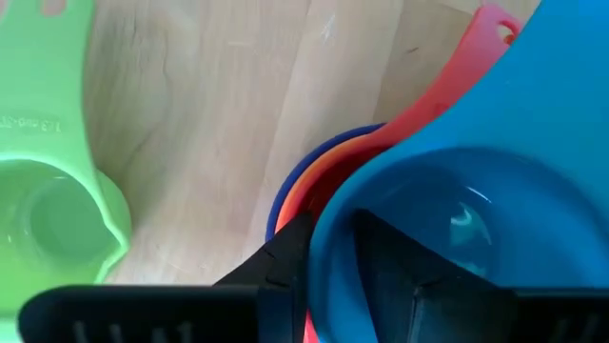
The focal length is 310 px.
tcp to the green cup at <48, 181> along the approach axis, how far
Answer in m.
0.037 m from the fingertips.
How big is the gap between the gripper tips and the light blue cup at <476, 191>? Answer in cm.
I'd put it at 5.2 cm.
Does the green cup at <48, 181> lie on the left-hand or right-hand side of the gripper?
left
